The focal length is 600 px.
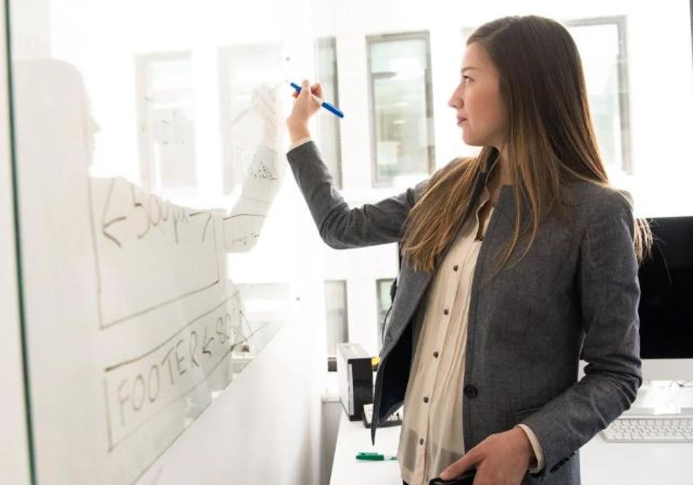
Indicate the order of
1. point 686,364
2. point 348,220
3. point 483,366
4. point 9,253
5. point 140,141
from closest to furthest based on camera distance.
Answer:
point 9,253
point 140,141
point 483,366
point 348,220
point 686,364

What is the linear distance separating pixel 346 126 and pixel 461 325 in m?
1.42

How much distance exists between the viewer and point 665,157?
7.33ft

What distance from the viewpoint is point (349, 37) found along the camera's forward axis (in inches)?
91.0

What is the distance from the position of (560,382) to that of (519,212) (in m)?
0.30

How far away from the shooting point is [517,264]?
0.99 meters

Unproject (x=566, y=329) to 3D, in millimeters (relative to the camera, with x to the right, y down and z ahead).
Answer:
(372, 148, 1007)

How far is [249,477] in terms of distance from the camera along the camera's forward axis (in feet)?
3.82

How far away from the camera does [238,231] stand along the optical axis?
0.99m

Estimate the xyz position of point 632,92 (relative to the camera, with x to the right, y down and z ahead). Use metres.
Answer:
(1.08, -0.57, 2.25)

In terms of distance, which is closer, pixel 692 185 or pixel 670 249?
pixel 670 249

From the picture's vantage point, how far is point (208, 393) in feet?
2.76

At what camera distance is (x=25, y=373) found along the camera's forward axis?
40cm

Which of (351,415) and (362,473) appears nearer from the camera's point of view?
(362,473)

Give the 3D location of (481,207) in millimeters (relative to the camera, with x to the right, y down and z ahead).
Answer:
(256, -66, 1127)

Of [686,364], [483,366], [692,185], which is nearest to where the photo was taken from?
[483,366]

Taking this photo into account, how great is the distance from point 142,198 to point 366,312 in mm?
1824

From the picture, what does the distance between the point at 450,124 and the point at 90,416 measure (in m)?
1.97

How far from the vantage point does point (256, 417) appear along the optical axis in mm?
1214

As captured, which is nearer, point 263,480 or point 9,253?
point 9,253

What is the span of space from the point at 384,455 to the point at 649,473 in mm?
605

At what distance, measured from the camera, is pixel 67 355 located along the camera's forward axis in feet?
1.49

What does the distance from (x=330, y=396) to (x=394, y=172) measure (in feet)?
2.98
